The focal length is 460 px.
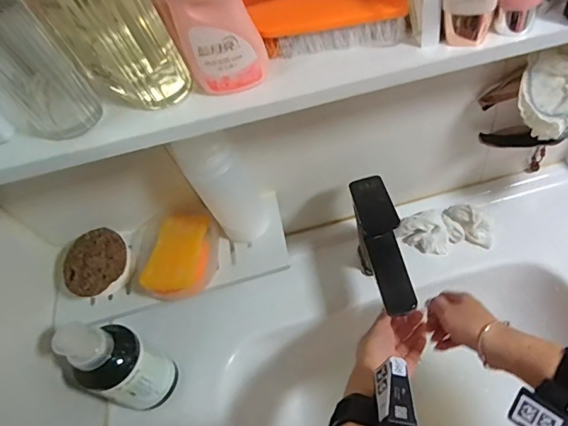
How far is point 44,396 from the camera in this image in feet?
1.86

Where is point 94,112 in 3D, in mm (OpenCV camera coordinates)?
(-137, -76, 372)

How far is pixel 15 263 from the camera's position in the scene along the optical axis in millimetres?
576

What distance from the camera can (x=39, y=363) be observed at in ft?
1.87

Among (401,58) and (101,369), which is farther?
(101,369)

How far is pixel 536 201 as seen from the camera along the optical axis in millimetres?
671

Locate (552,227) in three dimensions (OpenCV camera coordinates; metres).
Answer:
(0.421, 0.023, 0.654)

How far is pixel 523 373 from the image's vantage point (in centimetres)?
42.5

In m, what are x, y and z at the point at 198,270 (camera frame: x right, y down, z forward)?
(-0.093, 0.066, 0.557)

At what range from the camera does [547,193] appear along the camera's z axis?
26.16 inches

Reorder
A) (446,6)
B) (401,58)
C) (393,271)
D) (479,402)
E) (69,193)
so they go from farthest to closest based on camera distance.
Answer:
(479,402) → (69,193) → (393,271) → (401,58) → (446,6)

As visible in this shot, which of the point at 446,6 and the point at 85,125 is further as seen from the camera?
the point at 85,125

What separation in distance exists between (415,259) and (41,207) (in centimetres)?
49.8

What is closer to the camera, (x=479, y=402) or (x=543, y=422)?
(x=543, y=422)

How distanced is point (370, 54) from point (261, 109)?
0.10 metres

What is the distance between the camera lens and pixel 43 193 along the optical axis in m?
0.59

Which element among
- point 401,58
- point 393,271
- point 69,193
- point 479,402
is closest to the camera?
point 401,58

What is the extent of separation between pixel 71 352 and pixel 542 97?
572mm

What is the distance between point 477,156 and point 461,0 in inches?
14.44

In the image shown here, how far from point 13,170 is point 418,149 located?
477mm

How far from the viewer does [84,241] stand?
591 mm

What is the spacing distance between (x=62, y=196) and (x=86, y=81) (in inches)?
10.52

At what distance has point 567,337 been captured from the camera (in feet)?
1.99
